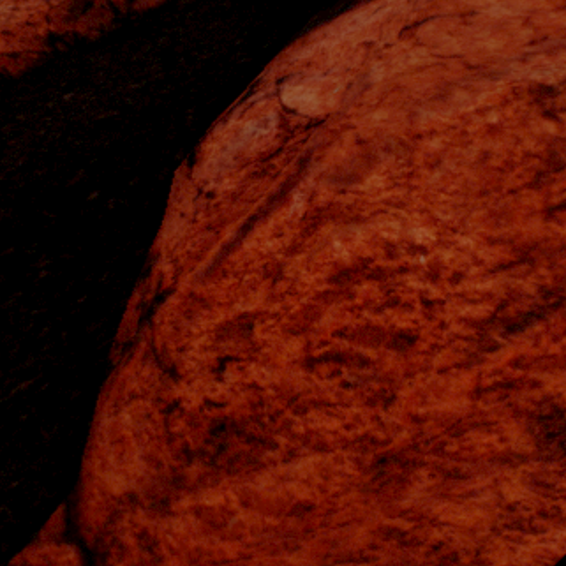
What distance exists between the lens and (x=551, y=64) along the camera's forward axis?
2.73m

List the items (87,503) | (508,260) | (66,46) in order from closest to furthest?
(508,260) < (87,503) < (66,46)

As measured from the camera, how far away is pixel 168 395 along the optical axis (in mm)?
3362

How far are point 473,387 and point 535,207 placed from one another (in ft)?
3.03

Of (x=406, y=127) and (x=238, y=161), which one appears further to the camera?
(x=238, y=161)

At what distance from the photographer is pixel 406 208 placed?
2779 mm

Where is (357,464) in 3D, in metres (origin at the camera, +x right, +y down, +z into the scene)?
(0.38, 0.91, 2.81)

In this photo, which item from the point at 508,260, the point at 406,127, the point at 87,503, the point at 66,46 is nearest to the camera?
the point at 508,260

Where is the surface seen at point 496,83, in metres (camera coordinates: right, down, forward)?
(1.12, -1.05, 2.81)

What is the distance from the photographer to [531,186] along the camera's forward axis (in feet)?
8.49

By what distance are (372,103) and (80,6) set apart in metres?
3.37

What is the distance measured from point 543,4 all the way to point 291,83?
178 cm

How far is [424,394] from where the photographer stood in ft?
8.81

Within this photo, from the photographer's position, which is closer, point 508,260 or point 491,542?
point 508,260

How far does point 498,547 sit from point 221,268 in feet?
7.59

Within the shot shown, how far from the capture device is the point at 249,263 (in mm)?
3220

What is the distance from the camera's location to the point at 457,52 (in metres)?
3.16

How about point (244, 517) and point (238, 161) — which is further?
point (238, 161)

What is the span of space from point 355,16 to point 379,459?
11.2 feet

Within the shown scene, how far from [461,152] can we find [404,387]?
1204 mm

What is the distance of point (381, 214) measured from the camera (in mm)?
2826

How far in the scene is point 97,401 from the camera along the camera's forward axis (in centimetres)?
393

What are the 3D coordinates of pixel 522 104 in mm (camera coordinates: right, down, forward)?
(1203, -895, 2664)
